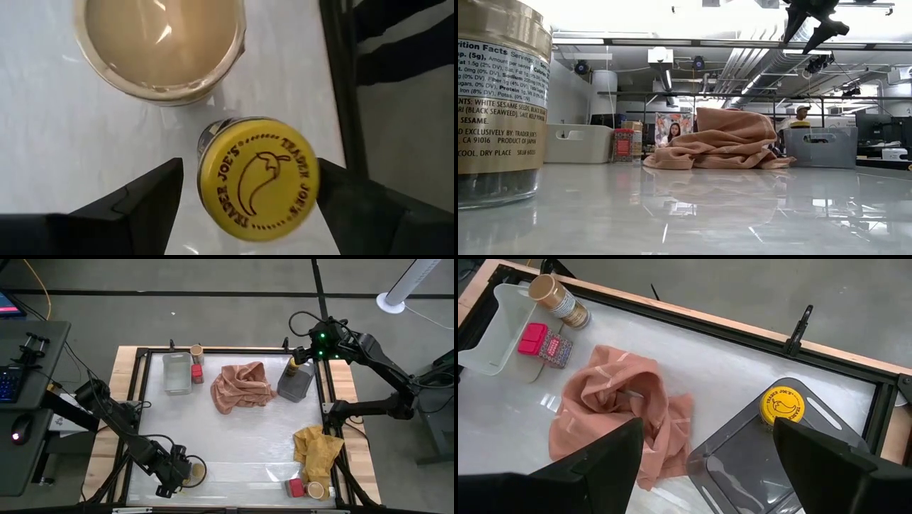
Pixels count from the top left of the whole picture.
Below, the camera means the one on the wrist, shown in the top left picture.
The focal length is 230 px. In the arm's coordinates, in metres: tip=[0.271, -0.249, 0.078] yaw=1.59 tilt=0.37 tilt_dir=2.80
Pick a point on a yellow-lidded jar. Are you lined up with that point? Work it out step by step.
Yellow-lidded jar: at (258, 177)
Spot straight below the gripper: (250, 169)
Offset right in the picture ≈ -0.004 m
Offset up in the picture ≈ 0.001 m
Picture right, in the arm's axes = (cos(yaw), sin(yaw)) = (cos(1.59), sin(1.59)) = (-0.019, 1.000)
Picture up, in the arm's axes = (-sin(yaw), cos(yaw)) = (-1.000, -0.019)
Move = offset right × picture right + offset up × picture up = -0.004 × (-0.019, 1.000) + 0.001 × (-1.000, -0.019) = (-0.001, -0.004) m
Goal = tip + move = (0.271, -0.249) + (-0.001, -0.004) = (0.270, -0.253) m
Distance to move = √((-0.001)² + (-0.004)²) = 0.004 m
Lined up (within 0.02 m)? 0.004 < 0.02, so yes
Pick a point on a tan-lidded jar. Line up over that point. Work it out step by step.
Tan-lidded jar: at (162, 49)
Spot straight below the gripper: (250, 169)
Offset right in the picture ≈ -0.037 m
Offset up in the picture ≈ 0.048 m
Picture right, in the arm's axes = (cos(yaw), sin(yaw)) = (cos(1.59), sin(1.59)) = (-0.019, 1.000)
Picture up, in the arm's axes = (-sin(yaw), cos(yaw)) = (-1.000, -0.019)
Move = offset right × picture right + offset up × picture up = -0.037 × (-0.019, 1.000) + 0.048 × (-1.000, -0.019) = (-0.047, -0.038) m
Goal = tip + move = (0.271, -0.249) + (-0.047, -0.038) = (0.224, -0.287) m
Distance to move = √((-0.047)² + (-0.038)²) = 0.060 m
Lined up before the move (within 0.02 m)? 0.060 ≥ 0.02, so no
